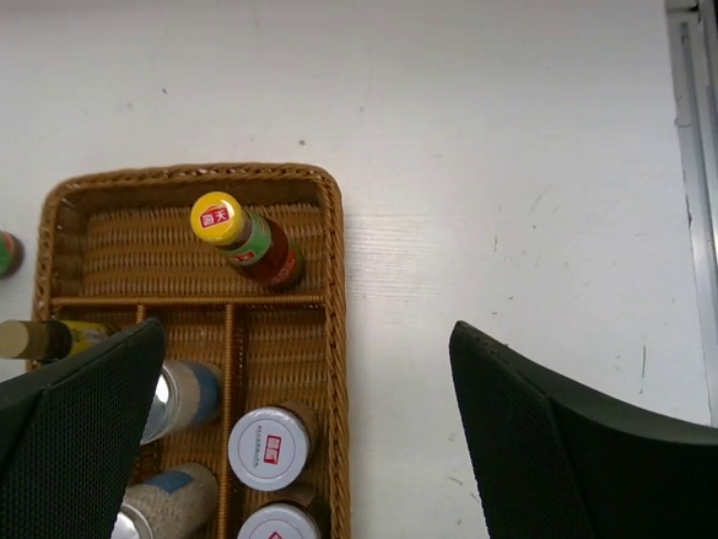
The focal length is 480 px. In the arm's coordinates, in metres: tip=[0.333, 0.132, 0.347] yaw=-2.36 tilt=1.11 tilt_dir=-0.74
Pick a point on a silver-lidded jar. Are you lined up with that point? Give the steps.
Silver-lidded jar: pixel (187, 399)
Spot straight below the gripper: (356, 369)
Gap right in the picture ≈ -0.120 m
Gap up in the picture ≈ -0.027 m
Picture right, in the arm's axes = (cos(yaw), sin(yaw)) = (cos(-2.36), sin(-2.36)) = (-0.710, -0.704)
Picture up, in the arm's axes = (-sin(yaw), cos(yaw)) = (0.704, -0.710)
Move = gap right * picture right + gap up * picture up = -0.120 * (-0.710, -0.704) + (-0.027) * (0.704, -0.710) = (0.066, 0.104) m
Target = tip + move = (0.333, 0.132) + (0.066, 0.104) = (0.399, 0.236) m
Length of the move = sqrt(0.066^2 + 0.104^2) = 0.123 m
Lined up (within 0.02 m)? 0.123 >= 0.02, so no
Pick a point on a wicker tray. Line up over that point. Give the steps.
Wicker tray: pixel (122, 259)
Spot straight below the gripper: (356, 369)
Gap right in the picture ≈ -0.245 m
Gap up in the picture ≈ 0.112 m
Picture right, in the arm's axes = (cos(yaw), sin(yaw)) = (cos(-2.36), sin(-2.36)) = (-0.710, -0.704)
Picture up, in the arm's axes = (-sin(yaw), cos(yaw)) = (0.704, -0.710)
Move = gap right * picture right + gap up * picture up = -0.245 * (-0.710, -0.704) + 0.112 * (0.704, -0.710) = (0.253, 0.093) m
Target = tip + move = (0.333, 0.132) + (0.253, 0.093) = (0.586, 0.225) m
Length of the move = sqrt(0.253^2 + 0.093^2) = 0.270 m
Lined up before the move (within 0.02 m)? 0.270 >= 0.02, so no
